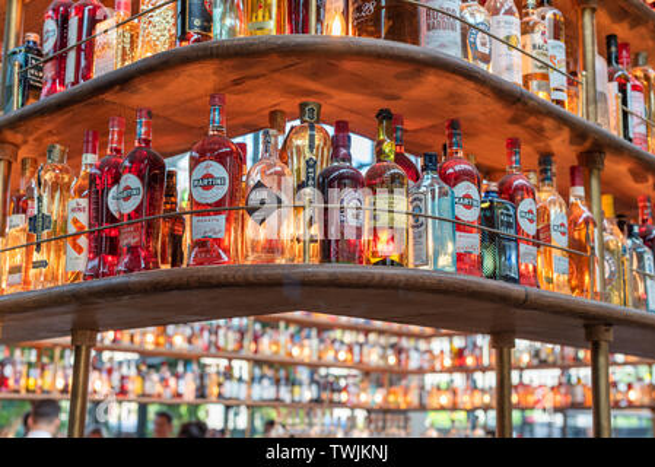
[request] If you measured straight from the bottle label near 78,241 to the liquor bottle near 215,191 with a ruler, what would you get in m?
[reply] 0.36 m.
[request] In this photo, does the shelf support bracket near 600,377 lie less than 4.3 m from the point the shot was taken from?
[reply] Yes.
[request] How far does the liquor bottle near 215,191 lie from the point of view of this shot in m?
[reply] 2.32 m.
